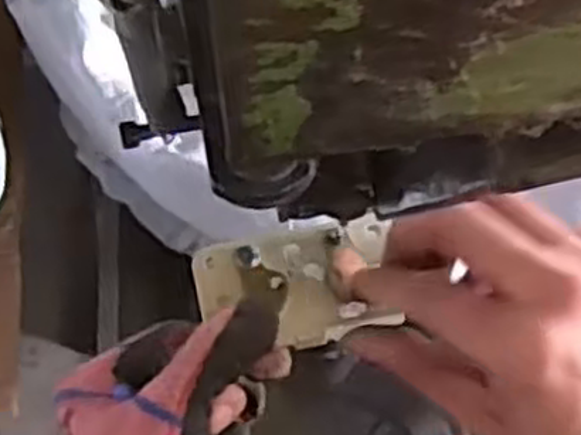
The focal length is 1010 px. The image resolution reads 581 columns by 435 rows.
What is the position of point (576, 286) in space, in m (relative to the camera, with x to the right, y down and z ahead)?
(0.090, 0.022, 0.320)

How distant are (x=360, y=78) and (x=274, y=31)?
0.080ft

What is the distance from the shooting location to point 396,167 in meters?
0.321

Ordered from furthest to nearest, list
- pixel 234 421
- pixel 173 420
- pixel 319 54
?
pixel 234 421
pixel 173 420
pixel 319 54

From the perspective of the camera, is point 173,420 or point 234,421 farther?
point 234,421

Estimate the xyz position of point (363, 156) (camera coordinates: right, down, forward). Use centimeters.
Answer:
(2.3, -1.9, 31.8)

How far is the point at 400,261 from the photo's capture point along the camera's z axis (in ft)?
1.216

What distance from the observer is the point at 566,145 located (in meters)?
0.263

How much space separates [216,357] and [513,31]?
8.18 inches

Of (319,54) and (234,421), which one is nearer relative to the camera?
(319,54)

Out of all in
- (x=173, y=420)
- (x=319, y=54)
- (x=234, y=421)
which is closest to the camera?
(x=319, y=54)

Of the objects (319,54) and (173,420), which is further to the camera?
(173,420)

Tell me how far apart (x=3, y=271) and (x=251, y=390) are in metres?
0.237

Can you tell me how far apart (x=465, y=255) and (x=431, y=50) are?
0.553 ft

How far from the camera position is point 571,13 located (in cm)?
17.6

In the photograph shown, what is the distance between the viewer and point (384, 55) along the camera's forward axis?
0.177 m

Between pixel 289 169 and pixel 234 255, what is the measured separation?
0.154 metres

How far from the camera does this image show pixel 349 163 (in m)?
0.321

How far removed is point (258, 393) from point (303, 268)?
54 millimetres

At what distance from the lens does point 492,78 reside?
19.4 cm

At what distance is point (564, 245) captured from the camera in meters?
0.334

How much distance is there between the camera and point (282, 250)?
15.51 inches

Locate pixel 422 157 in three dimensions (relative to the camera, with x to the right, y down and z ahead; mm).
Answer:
(41, -18, 314)
